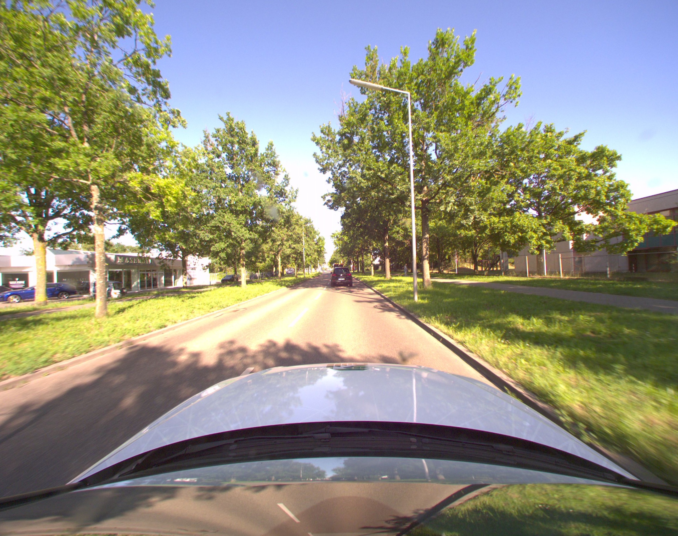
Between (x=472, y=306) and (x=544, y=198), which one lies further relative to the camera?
(x=544, y=198)

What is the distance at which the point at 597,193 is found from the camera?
16112 mm

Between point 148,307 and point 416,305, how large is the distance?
1118 cm

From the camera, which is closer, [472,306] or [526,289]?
[472,306]

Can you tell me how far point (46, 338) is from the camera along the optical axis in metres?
6.11

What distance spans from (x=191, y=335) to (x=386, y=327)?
502 centimetres

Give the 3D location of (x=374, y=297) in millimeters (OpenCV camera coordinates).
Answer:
(1588, 1589, 13129)

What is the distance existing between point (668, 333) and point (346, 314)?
6.92m

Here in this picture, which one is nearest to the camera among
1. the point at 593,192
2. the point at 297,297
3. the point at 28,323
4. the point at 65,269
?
the point at 28,323

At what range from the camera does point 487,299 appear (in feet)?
31.9

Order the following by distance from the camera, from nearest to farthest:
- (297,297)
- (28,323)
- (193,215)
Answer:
(28,323), (193,215), (297,297)

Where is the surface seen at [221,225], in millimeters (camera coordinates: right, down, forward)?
(-8645, -2867, 17984)

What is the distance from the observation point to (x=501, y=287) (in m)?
13.6

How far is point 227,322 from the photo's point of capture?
26.3 ft

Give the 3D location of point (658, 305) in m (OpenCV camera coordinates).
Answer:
(8.61, 1.06, 6.94)

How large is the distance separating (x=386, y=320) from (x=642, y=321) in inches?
213

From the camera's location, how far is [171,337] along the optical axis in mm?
6413

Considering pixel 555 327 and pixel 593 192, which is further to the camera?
pixel 593 192

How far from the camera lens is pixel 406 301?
9796 mm

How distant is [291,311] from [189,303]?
6497mm

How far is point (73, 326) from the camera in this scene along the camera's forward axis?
24.1 feet

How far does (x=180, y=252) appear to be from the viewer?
2481cm

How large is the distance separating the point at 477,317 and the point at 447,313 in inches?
32.6
